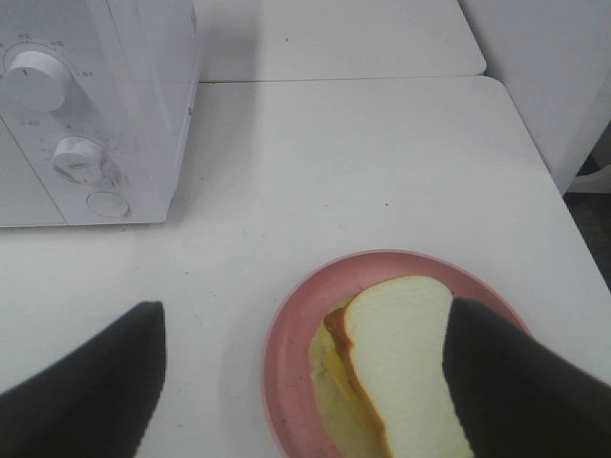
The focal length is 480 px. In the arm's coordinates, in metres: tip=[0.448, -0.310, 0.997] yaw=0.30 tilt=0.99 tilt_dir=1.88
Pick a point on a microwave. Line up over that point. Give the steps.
Microwave: at (115, 57)
Where the gripper would land: below the image
Gap right in the image ≈ -0.129 m
Gap up in the image ≈ 0.238 m
Image right, in the arm's axes = (cos(yaw), sin(yaw)) = (cos(0.30), sin(0.30)) = (0.955, 0.296)
Image up, in the arm's axes = (-sin(yaw), cos(yaw)) = (-0.296, 0.955)
Move = gap right · image right + gap up · image up = -0.129 · (0.955, 0.296) + 0.238 · (-0.296, 0.955) = (-0.194, 0.189) m
New position = tip + move = (0.448, -0.310) + (-0.194, 0.189) = (0.254, -0.121) m
Length of the move = √((-0.194)² + 0.189²) = 0.271 m
Lined up before the move (within 0.02 m)? 0.271 ≥ 0.02, so no
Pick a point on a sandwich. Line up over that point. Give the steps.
Sandwich: at (396, 363)
Where the gripper would land: below the image
Gap right in the image ≈ 0.065 m
Gap up in the image ≈ 0.062 m
Image right, in the arm's axes = (cos(yaw), sin(yaw)) = (cos(0.30), sin(0.30)) = (0.955, 0.296)
Image up, in the arm's axes = (-sin(yaw), cos(yaw)) = (-0.296, 0.955)
Move = gap right · image right + gap up · image up = 0.065 · (0.955, 0.296) + 0.062 · (-0.296, 0.955) = (0.044, 0.078) m
New position = tip + move = (0.448, -0.310) + (0.044, 0.078) = (0.492, -0.232) m
Length of the move = √(0.044² + 0.078²) = 0.090 m
Lined up before the move (within 0.02 m)? 0.090 ≥ 0.02, so no
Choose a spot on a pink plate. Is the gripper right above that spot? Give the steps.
Pink plate: at (291, 329)
Where the gripper would land: below the image
Gap right in the image ≈ -0.008 m
Gap up in the image ≈ 0.102 m
Image right, in the arm's axes = (cos(yaw), sin(yaw)) = (cos(0.30), sin(0.30)) = (0.955, 0.296)
Image up, in the arm's axes = (-sin(yaw), cos(yaw)) = (-0.296, 0.955)
Move = gap right · image right + gap up · image up = -0.008 · (0.955, 0.296) + 0.102 · (-0.296, 0.955) = (-0.038, 0.095) m
New position = tip + move = (0.448, -0.310) + (-0.038, 0.095) = (0.410, -0.215) m
Length of the move = √((-0.038)² + 0.095²) = 0.102 m
Lined up (within 0.02 m)? 0.102 ≥ 0.02, so no
